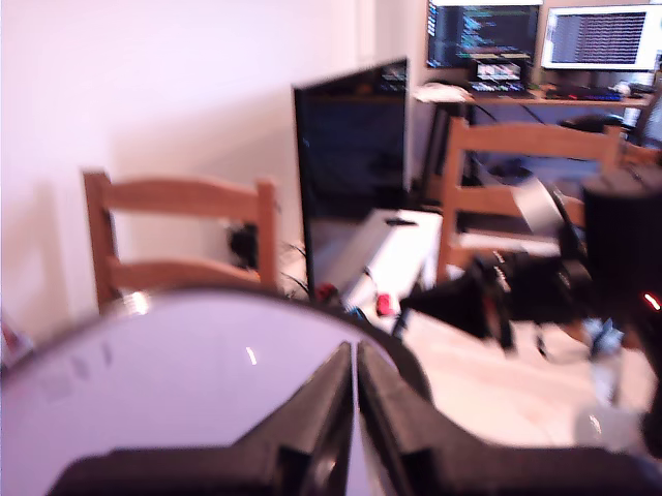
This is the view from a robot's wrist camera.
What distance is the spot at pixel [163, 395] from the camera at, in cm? The depth is 25.3 centimetres.
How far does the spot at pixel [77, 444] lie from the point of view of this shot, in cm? Its depth is about 22.4 centimetres.
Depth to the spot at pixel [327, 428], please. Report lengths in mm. Around 86 millimetres.
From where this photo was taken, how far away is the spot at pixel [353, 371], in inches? Estimated at 4.5 inches.
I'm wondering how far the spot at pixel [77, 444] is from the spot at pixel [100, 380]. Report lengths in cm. My estimate is 4.6 centimetres.
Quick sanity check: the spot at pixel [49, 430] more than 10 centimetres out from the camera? Yes
